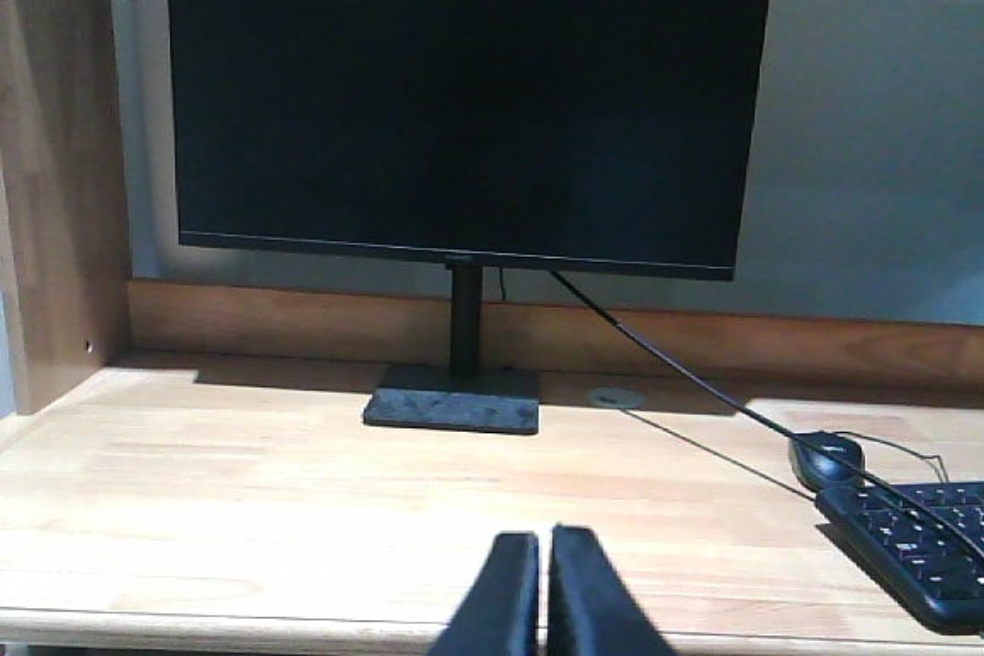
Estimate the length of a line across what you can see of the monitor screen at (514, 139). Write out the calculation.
Real size ≈ 53.7 cm
Edges: (175, 139), (750, 139)
Size in pixels = 750 - 175 = 575 px
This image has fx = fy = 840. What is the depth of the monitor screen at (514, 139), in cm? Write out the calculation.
Distance from the camera = focal length * real size / size in pixels = 840 * 53.7 / 575 = 78.4 cm
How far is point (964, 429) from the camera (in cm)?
92.1
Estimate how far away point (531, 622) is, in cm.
9.1
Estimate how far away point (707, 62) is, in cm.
77.1
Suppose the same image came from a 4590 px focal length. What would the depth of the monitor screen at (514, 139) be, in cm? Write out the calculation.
Distance from the camera = focal length * real size / size in pixels = 4590 * 53.7 / 575 = 428.7 cm
